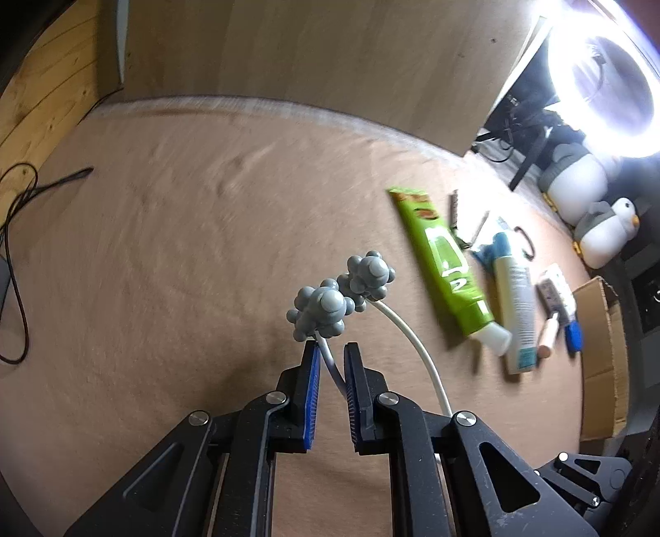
Query: Need the closer of the spot at [386, 488] and the spot at [405, 221] to the camera.
Result: the spot at [386, 488]
Query: What's the depth to the spot at [532, 223]? Report lengths in centimetres.
Result: 32.0cm
Query: Need depth of the spot at [186, 459] from the camera. Report lengths in centimetres.
Result: 4.7cm
Query: Guess how far the spot at [445, 306] is from the lens. Report lengths in centimetres.
Result: 19.3cm
Query: What distance separates the spot at [378, 72] from the camera? Report lengths in centimetres.
Result: 23.2cm
Query: does the spot at [166, 325] sit further than 9.3cm away from the lens
Result: yes
